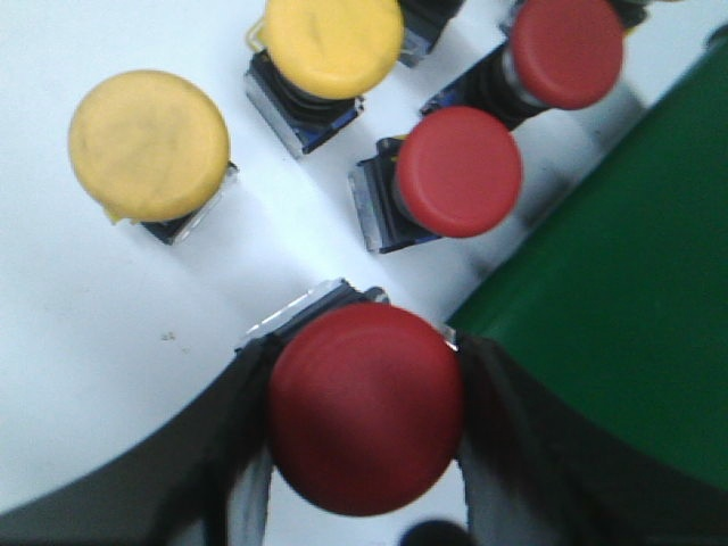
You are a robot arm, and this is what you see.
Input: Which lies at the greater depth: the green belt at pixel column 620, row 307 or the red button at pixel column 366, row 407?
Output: green belt
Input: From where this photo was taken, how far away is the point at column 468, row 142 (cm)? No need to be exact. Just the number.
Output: 16
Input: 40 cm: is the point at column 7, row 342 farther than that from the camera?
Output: Nope.
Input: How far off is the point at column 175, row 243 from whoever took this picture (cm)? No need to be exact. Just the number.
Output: 21
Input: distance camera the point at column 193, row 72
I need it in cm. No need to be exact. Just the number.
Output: 22
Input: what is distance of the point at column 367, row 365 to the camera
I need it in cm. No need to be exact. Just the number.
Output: 11
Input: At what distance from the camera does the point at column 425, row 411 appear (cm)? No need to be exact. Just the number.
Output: 11
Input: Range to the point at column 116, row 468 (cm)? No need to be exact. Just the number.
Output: 7
